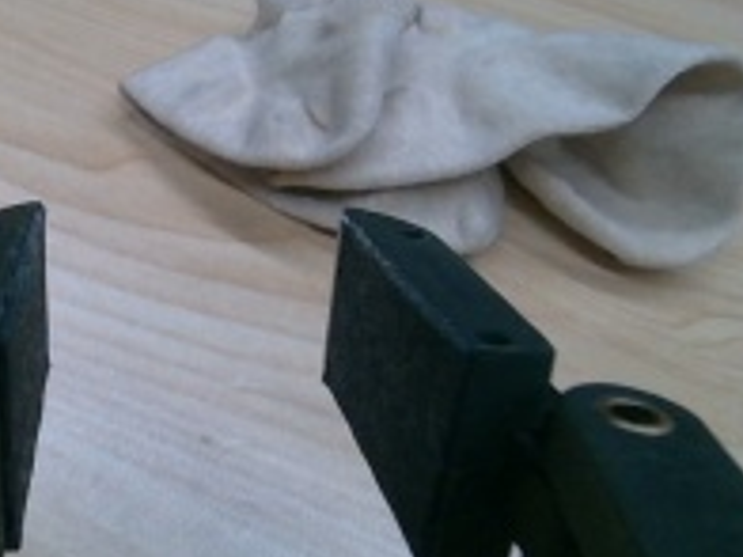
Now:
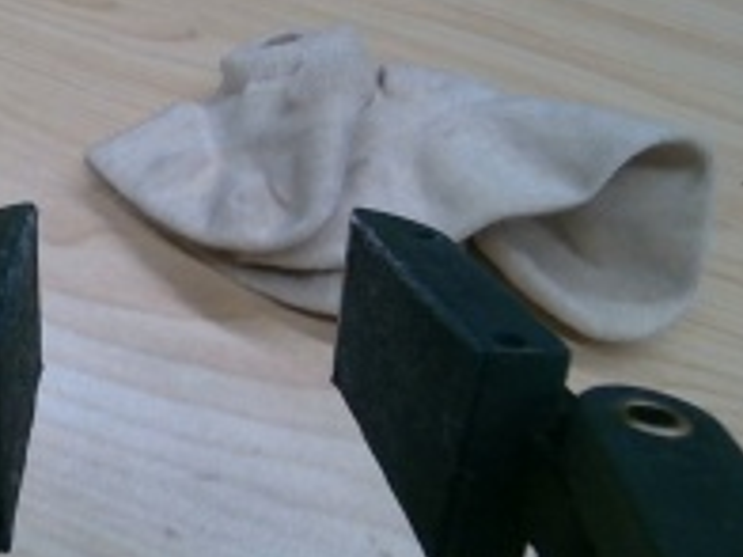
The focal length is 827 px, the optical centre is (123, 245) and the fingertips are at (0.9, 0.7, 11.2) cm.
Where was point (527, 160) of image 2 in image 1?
[567, 85]
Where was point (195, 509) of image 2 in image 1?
[231, 419]
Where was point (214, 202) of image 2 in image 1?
[250, 125]
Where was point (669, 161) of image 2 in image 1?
[713, 84]
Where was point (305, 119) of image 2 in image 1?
[344, 40]
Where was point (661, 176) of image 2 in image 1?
[704, 101]
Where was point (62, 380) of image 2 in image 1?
[96, 296]
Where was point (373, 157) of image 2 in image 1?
[411, 85]
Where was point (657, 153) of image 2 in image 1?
[702, 74]
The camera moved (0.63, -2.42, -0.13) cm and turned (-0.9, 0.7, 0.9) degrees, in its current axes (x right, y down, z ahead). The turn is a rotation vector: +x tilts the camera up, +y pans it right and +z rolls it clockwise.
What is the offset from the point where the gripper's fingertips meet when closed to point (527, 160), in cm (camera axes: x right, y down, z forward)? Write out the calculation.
Match in image 1: (567, 85)
Lens distortion: small
Without the rotation = (567, 85) rotated by (0.9, -0.7, -0.9) degrees = (553, 66)
Shift in y = 66 − 160 = -94 px
Pixels from centre = 66 − 245 = -179 px
Depth = (focal length × move down − pixels from centre × move ahead) / shift = (827 × (-2.42) − (-179) × (-0.13)) / (-94) = (-2001.34 − 23.27) / (-94) = -2024.61 / (-94) = 21.5 cm
Right of the camera = (x − centre x) × depth / focal length = (527 − 123) × 21.5 / 827 = 10.5 cm
Down from the camera = (y − centre y) × depth / focal length = (160 − 245) × 21.5 / 827 = -2.2 cm
From the fingertips = (right, down, depth) − fingertips = (10.5, -2.2, 21.5) − (0.9, 0.7, 11.2) = (9.6, -2.9, 10.3) cm
If I closed now, would that point be between the fingertips? no
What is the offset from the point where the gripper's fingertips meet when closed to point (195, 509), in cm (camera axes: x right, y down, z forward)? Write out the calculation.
Match in image 1: (231, 419)
Lens distortion: small
Without the rotation = (231, 419) rotated by (0.9, -0.7, -0.9) degrees = (223, 404)
Shift in y = 404 − 509 = -105 px
Pixels from centre = 404 − 245 = 159 px
Depth = (focal length × move down − pixels from centre × move ahead) / shift = (827 × (-2.42) − 159 × (-0.13)) / (-105) = (-2001.34 − (-20.67)) / (-105) = -1980.67 / (-105) = 18.9 cm
Right of the camera = (x − centre x) × depth / focal length = (195 − 123) × 18.9 / 827 = 1.6 cm
Down from the camera = (y − centre y) × depth / focal length = (509 − 245) × 18.9 / 827 = 6.0 cm
From the fingertips = (right, down, depth) − fingertips = (1.6, 6.0, 18.9) − (0.9, 0.7, 11.2) = (0.7, 5.3, 7.7) cm
If I closed now, would that point be between the fingertips? no
